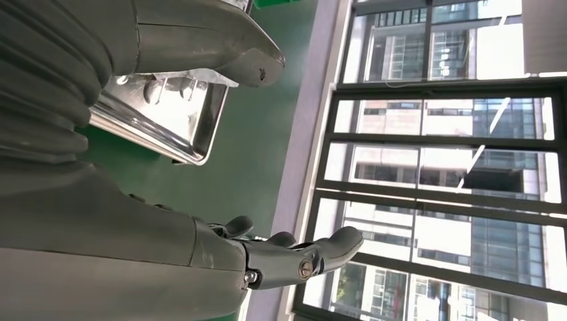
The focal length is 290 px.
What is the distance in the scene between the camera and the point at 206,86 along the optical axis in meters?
0.34

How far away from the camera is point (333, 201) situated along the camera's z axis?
287.0 centimetres

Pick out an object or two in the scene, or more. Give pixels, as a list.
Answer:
- tray (167, 128)

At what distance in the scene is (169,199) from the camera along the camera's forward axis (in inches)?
16.64
